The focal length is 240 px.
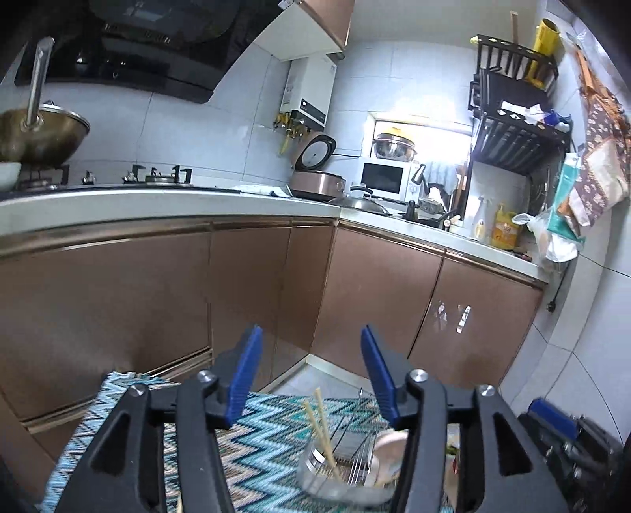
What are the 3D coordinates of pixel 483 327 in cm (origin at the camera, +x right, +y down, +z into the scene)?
(64.6, 23.4, 72.7)

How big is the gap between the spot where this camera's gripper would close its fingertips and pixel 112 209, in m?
0.364

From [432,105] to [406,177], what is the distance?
0.562m

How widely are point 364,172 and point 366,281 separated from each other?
2.621 feet

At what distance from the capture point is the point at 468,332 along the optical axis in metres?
0.761

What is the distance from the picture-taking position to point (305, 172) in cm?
132.5

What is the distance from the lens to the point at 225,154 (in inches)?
40.78

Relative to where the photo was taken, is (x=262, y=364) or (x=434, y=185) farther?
(x=434, y=185)

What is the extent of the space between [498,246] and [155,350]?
4.833 feet

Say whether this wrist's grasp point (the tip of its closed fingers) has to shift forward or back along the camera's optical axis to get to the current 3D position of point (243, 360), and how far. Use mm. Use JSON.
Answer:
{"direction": "back", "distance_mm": 39}

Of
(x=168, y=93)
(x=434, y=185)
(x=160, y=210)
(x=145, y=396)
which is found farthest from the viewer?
(x=434, y=185)

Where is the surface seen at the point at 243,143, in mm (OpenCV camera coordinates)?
(-353, -630, 1101)

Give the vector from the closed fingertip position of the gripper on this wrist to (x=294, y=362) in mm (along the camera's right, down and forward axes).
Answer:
(-80, 402, 908)

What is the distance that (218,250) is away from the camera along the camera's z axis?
1.681 ft

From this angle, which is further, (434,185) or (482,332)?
(434,185)

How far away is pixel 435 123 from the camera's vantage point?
1199 millimetres

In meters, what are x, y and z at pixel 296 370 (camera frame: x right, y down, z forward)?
(-0.078, 0.520, 1.126)

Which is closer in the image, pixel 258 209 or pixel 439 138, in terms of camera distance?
pixel 258 209

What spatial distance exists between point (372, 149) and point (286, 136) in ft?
1.798

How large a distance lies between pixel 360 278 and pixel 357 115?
1143mm

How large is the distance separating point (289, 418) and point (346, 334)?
709 mm

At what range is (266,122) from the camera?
1165 mm

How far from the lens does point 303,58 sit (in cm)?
104.1

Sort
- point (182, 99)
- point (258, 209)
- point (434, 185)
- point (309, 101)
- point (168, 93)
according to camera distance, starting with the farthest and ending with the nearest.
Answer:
point (309, 101) > point (434, 185) > point (182, 99) > point (168, 93) > point (258, 209)

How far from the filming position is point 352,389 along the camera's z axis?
3.439 feet

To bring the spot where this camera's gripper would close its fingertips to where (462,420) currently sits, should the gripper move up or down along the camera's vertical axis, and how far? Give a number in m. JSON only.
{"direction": "down", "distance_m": 0.024}

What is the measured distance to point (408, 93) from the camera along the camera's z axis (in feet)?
3.903
